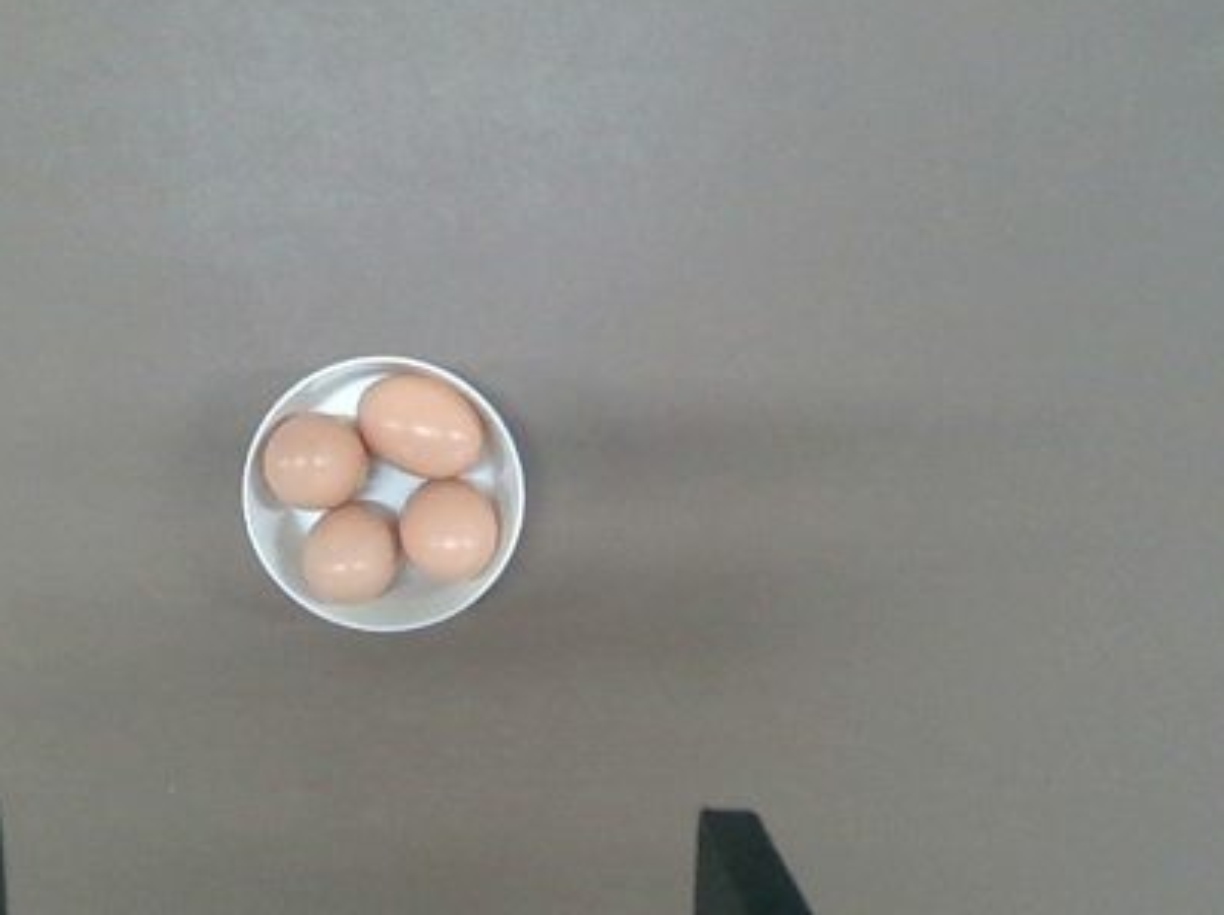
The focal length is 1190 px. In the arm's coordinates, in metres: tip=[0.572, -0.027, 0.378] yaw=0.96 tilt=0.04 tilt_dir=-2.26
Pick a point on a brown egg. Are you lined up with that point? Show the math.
Brown egg: at (447, 516)
Spot straight below the gripper: (434, 458)
Gap right in the image ≈ 0.005 m
Gap up in the image ≈ -0.025 m
Image right, in the arm's axes = (cos(yaw), sin(yaw)) = (cos(0.96), sin(0.96)) = (0.574, 0.819)
Image up, in the arm's axes = (-sin(yaw), cos(yaw)) = (-0.819, 0.574)
Move = gap right × image right + gap up × image up = 0.005 × (0.574, 0.819) + (-0.025) × (-0.819, 0.574) = (0.023, -0.010) m
Target = tip + move = (0.572, -0.027) + (0.023, -0.010) = (0.595, -0.037) m
Distance to move = √(0.023² + (-0.010)²) = 0.025 m
Lined up (within 0.02 m)? 0.025 ≥ 0.02, so no
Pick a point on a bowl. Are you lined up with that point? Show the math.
Bowl: at (413, 602)
Spot straight below the gripper: (434, 458)
Gap right in the image ≈ -0.010 m
Gap up in the image ≈ -0.064 m
Image right, in the arm's axes = (cos(yaw), sin(yaw)) = (cos(0.96), sin(0.96)) = (0.574, 0.819)
Image up, in the arm's axes = (-sin(yaw), cos(yaw)) = (-0.819, 0.574)
Move = gap right × image right + gap up × image up = -0.010 × (0.574, 0.819) + (-0.064) × (-0.819, 0.574) = (0.047, -0.045) m
Target = tip + move = (0.572, -0.027) + (0.047, -0.045) = (0.619, -0.072) m
Distance to move = √(0.047² + (-0.045)²) = 0.065 m
Lined up (within 0.02 m)? 0.065 ≥ 0.02, so no
